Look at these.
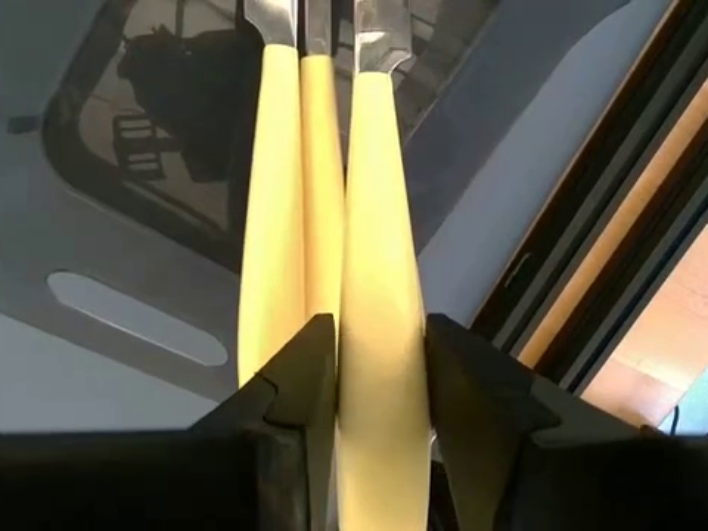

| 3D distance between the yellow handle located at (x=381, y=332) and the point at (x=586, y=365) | 211mm. |
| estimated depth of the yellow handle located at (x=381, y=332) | 98mm. |
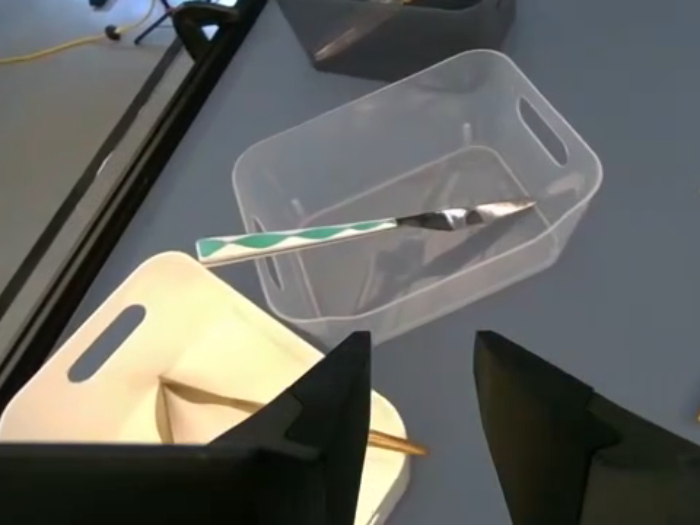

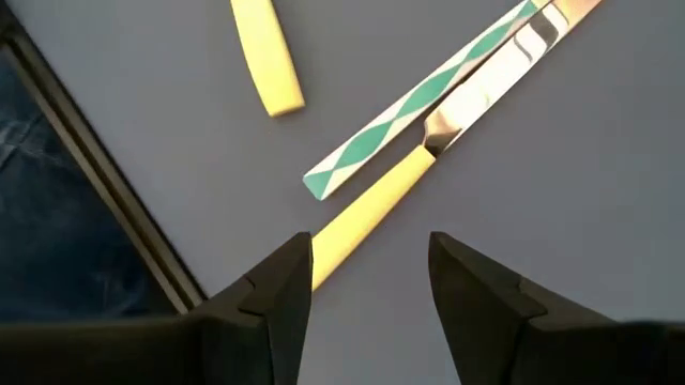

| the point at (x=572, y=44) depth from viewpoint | 134mm. |
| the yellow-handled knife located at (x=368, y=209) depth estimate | 161mm. |
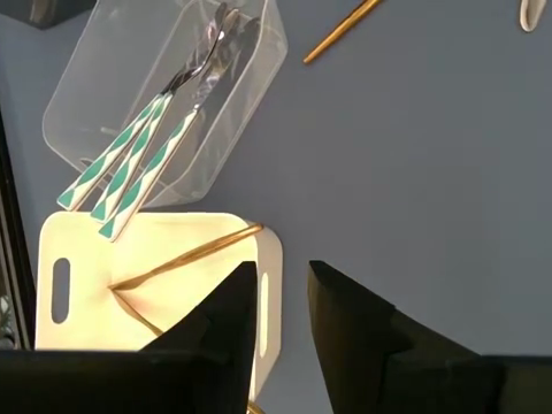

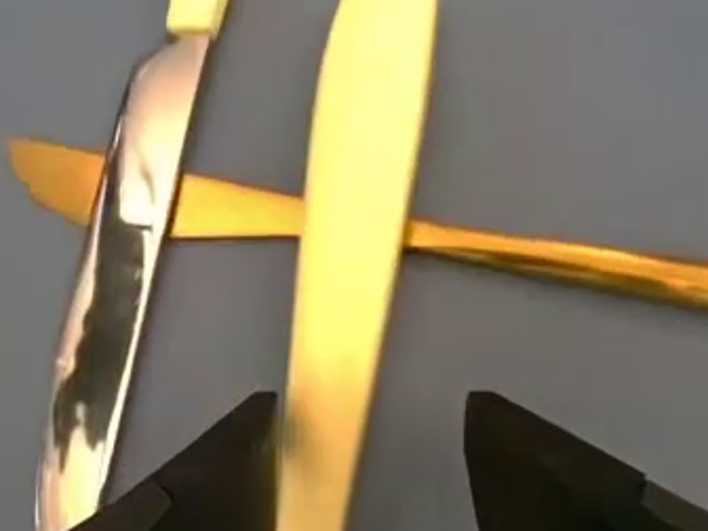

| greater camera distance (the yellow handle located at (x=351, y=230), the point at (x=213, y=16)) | The point at (x=213, y=16). |
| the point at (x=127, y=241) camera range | 125mm. |
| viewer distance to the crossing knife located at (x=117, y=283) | 122mm. |
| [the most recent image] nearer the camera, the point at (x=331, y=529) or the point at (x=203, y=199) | The point at (x=331, y=529). |
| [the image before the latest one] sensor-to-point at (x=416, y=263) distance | 284mm. |
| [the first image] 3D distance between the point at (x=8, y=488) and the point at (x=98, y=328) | 185mm. |
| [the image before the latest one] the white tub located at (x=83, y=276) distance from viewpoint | 328mm. |
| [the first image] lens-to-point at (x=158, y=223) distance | 189mm. |
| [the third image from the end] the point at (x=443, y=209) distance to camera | 158mm. |
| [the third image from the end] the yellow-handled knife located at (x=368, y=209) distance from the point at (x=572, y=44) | 106mm. |
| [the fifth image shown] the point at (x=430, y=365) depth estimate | 117mm. |
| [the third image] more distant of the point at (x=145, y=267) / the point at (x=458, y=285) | The point at (x=145, y=267). |
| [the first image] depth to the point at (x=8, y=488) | 34mm. |
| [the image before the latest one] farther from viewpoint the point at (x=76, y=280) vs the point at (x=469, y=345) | The point at (x=76, y=280). |
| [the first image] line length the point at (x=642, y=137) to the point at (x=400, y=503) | 204mm. |
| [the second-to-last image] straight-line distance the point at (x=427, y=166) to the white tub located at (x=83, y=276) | 307mm. |
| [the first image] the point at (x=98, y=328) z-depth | 198mm. |
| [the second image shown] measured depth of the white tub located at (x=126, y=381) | 315mm. |
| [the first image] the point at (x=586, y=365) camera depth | 265mm. |
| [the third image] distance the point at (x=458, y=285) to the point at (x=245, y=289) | 52mm. |
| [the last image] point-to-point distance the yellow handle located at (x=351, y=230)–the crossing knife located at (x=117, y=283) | 46mm. |
